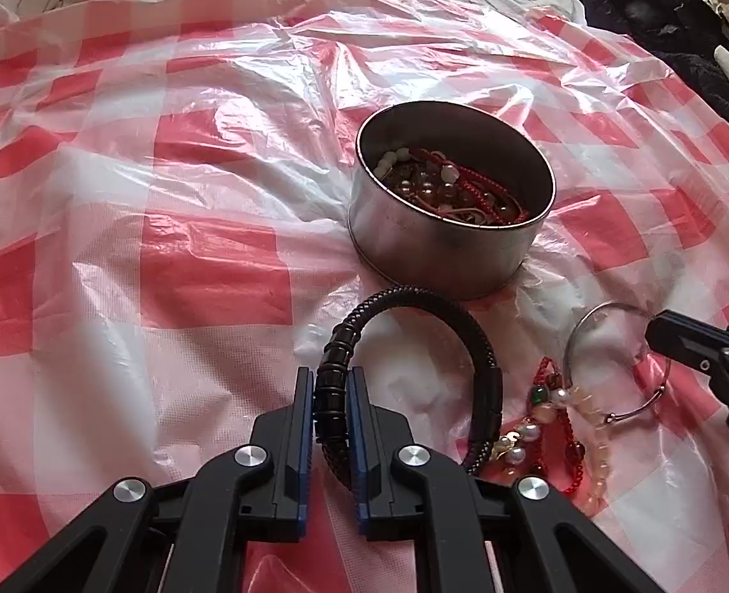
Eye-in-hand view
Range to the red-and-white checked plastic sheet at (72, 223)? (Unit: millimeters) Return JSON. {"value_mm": 123}
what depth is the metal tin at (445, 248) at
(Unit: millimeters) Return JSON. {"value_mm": 155}
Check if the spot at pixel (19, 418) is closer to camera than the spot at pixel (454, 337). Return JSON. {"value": true}
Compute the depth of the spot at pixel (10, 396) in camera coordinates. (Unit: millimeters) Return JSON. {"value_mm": 97}
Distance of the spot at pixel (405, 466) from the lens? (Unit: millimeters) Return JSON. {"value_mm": 77}
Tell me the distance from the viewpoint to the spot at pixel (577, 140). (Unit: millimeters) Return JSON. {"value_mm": 259}
